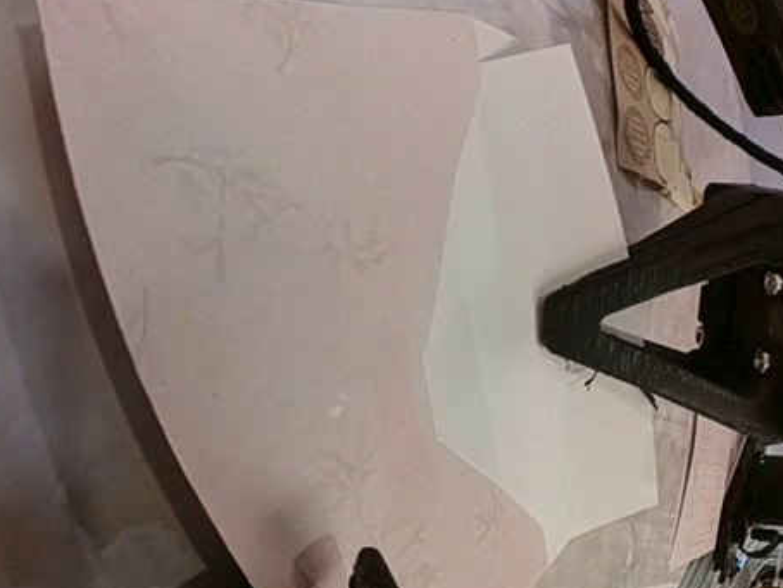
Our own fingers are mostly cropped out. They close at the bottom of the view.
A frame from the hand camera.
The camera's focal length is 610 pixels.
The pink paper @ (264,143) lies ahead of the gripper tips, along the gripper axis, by 1.3 in.
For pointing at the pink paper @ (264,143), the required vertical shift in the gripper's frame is up.
